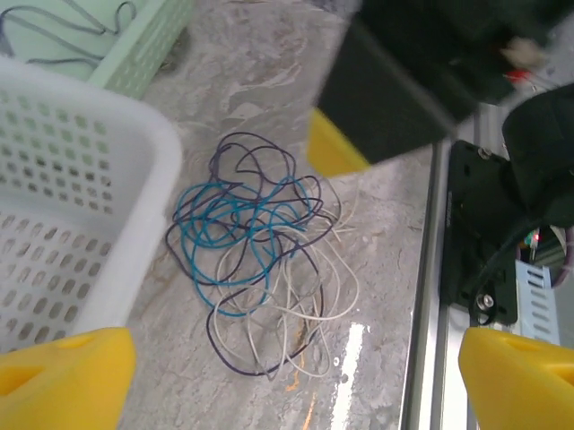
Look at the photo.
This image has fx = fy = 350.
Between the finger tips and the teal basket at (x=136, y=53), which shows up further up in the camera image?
The teal basket at (x=136, y=53)
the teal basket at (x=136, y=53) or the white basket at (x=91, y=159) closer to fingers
Nearer: the white basket
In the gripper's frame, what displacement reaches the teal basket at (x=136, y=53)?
Left 4.7 inches, up 2.7 inches and forward 8.5 inches
